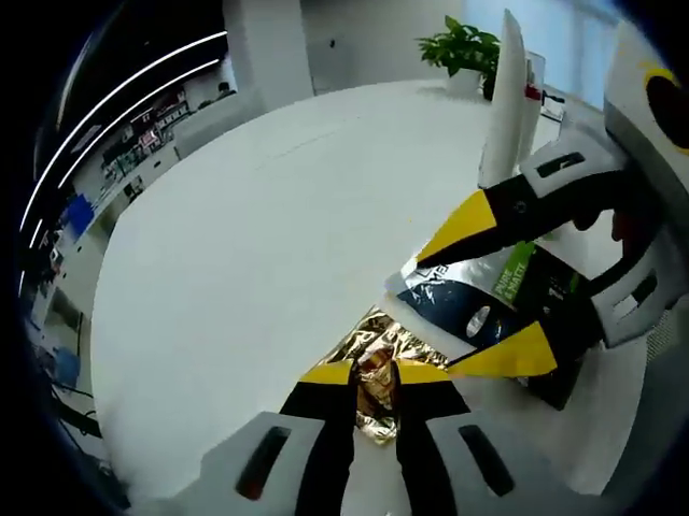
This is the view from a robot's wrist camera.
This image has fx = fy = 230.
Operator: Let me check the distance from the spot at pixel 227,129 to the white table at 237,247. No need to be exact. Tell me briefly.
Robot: ~36 inches
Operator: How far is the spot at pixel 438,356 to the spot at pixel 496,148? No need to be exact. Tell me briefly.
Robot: Just about 6 inches.
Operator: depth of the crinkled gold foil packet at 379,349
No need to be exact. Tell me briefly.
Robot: Looks like 5 inches.
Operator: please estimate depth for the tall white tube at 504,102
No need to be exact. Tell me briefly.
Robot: Roughly 4 inches from the viewpoint.
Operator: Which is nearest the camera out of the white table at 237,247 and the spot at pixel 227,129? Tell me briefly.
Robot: Should be the white table at 237,247.
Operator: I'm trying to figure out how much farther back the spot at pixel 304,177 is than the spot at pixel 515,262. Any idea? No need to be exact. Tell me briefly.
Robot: By about 5 inches.
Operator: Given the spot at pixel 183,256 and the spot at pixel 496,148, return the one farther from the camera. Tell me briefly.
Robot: I'd go with the spot at pixel 183,256.
